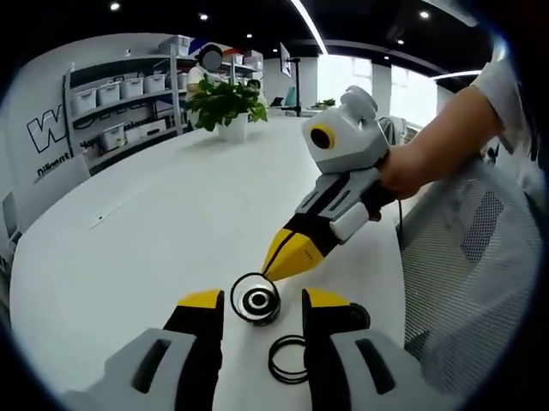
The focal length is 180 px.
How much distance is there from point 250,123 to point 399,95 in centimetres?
501.6

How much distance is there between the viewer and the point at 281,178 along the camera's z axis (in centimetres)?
42.3

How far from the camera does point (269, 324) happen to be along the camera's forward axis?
15.3 centimetres

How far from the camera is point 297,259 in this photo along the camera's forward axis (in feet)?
0.47

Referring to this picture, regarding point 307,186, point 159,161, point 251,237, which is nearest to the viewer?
point 251,237

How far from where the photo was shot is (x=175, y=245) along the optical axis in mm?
242

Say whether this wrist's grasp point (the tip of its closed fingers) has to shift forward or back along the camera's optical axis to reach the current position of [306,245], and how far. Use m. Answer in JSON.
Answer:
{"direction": "forward", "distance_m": 0.025}

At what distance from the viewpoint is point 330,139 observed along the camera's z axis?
155mm

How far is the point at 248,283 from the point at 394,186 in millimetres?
195

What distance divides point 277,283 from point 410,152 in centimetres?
21.5

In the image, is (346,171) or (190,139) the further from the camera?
(190,139)

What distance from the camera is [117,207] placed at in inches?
13.09

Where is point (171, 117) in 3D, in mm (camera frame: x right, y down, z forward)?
(-1524, -1391, 2227)

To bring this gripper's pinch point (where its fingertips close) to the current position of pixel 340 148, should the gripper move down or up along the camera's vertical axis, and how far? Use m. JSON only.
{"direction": "up", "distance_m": 0.115}

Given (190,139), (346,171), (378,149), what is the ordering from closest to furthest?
(378,149) → (346,171) → (190,139)

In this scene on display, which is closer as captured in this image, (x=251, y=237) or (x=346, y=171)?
(x=346, y=171)

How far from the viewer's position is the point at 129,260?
0.681 feet

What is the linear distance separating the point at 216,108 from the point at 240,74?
3.94 m

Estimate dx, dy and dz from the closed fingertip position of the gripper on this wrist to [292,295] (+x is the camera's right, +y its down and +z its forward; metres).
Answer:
(0.019, 0.036, 0.065)

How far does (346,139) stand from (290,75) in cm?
222.5

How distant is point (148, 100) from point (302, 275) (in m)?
2.82

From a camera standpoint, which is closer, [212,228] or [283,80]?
[212,228]

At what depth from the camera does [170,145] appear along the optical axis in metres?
0.83

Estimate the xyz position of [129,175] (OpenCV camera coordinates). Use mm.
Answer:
(-518, -120, 510)

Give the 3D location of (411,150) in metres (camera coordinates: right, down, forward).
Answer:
(0.160, -0.067, 0.155)

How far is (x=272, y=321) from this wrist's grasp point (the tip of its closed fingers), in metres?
0.07

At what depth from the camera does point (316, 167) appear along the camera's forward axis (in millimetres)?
483
